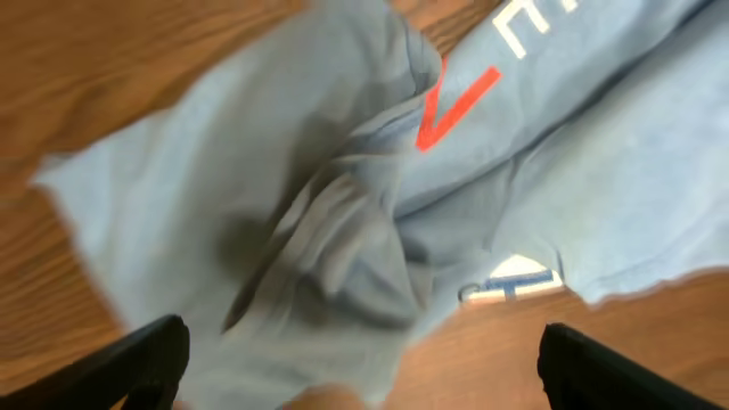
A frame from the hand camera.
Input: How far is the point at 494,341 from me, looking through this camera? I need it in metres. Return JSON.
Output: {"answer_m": 0.235}
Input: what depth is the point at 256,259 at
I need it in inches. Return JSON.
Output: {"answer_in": 8.1}
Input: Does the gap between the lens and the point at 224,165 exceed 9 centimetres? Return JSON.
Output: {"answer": true}
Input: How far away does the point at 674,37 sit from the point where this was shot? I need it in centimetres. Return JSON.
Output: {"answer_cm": 18.6}
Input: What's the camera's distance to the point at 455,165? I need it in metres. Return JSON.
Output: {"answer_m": 0.191}
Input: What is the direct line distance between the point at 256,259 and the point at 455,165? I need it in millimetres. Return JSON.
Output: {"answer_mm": 118}
